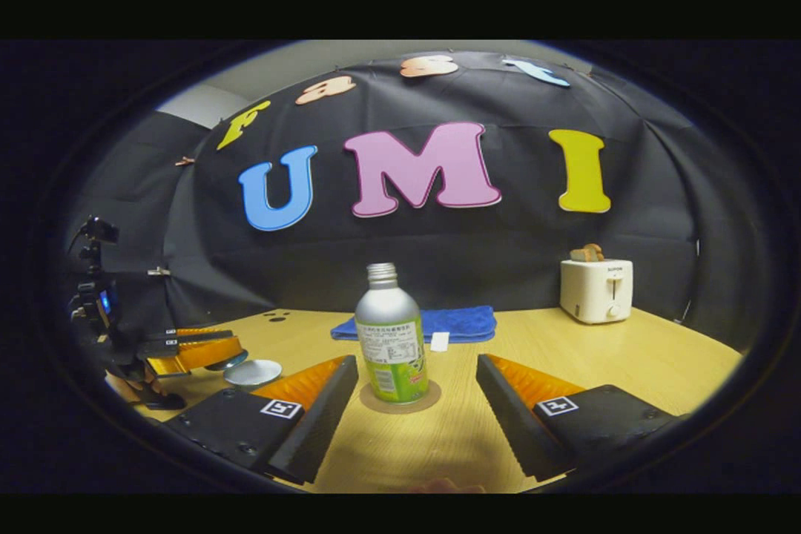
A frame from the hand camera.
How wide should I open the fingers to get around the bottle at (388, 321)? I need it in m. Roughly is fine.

The bottle at (388, 321): about 0.06 metres.

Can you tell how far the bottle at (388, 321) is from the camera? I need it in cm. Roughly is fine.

That's 19 centimetres.

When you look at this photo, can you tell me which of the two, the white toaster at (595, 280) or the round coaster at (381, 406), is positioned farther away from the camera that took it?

The more distant is the white toaster.

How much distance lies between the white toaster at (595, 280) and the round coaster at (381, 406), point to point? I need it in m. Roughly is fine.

Somewhere around 0.47 metres.

